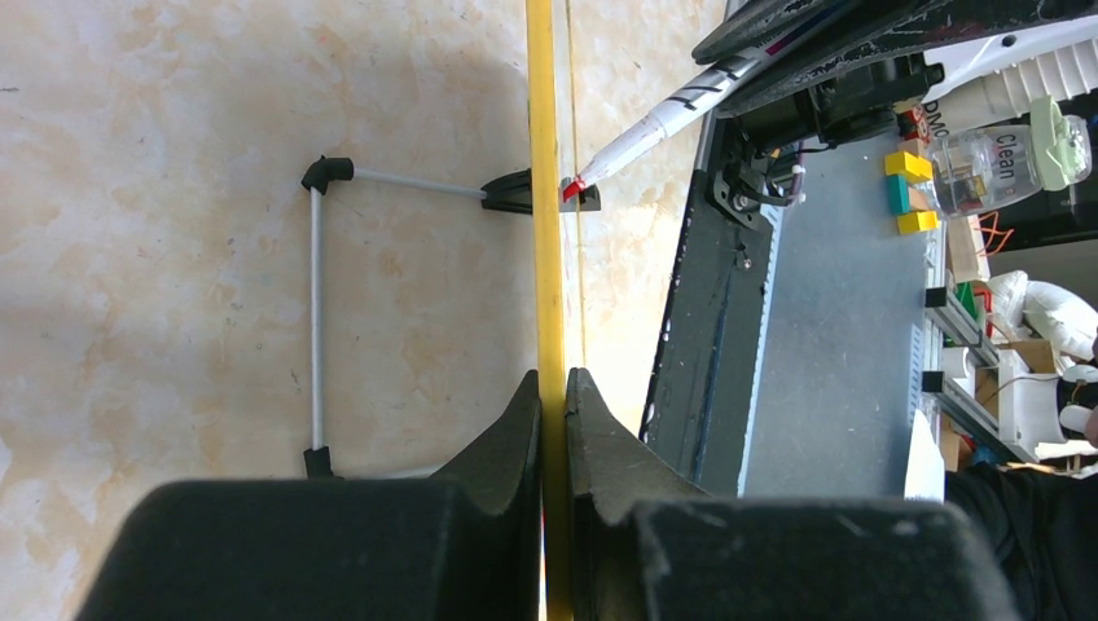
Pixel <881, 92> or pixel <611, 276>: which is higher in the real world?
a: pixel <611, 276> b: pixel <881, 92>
b
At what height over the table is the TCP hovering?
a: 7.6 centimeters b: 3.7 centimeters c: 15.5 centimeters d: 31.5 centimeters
c
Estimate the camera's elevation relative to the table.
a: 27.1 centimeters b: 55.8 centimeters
a
